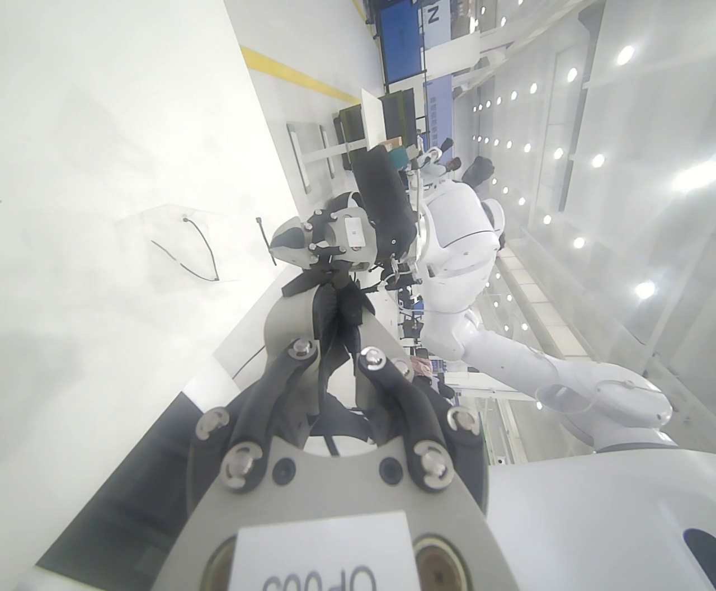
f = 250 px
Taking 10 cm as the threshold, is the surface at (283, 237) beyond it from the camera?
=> Yes
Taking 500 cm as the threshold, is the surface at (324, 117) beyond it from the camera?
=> No
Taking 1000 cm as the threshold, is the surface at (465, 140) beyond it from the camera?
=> No
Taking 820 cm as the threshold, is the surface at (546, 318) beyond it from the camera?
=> No
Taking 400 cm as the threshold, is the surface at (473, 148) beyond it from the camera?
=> Yes
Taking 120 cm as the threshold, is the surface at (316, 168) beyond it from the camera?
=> Yes
